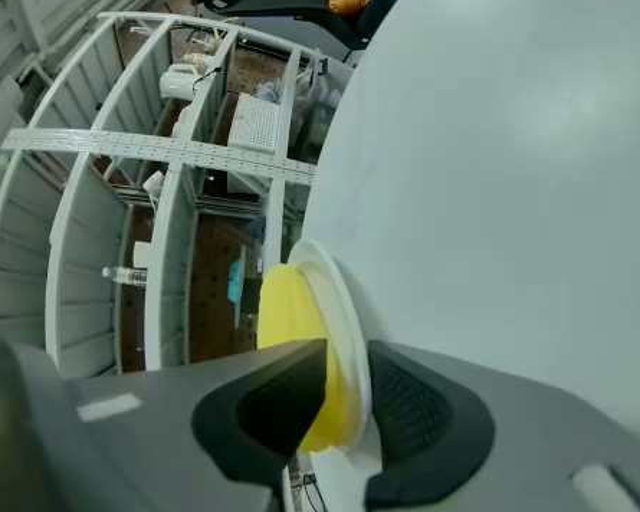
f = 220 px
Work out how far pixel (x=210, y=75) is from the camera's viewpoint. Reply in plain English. The estimated depth of pixel (x=210, y=75) from the camera is 79.6 centimeters.
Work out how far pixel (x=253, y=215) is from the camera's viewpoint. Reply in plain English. The estimated depth of pixel (x=253, y=215) from the camera is 137.0 centimeters.
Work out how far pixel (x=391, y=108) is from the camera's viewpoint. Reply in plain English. The estimated depth of pixel (x=391, y=108) from the camera is 10.8 centimeters.
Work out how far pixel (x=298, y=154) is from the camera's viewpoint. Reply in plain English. The estimated depth of pixel (x=298, y=154) from the camera is 117.8 centimeters.
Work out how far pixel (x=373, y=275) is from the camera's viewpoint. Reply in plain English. The estimated depth of pixel (x=373, y=275) from the camera is 11.8 centimeters.
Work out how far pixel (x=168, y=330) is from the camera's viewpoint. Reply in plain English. The estimated depth of pixel (x=168, y=330) from the camera is 85.7 centimeters.
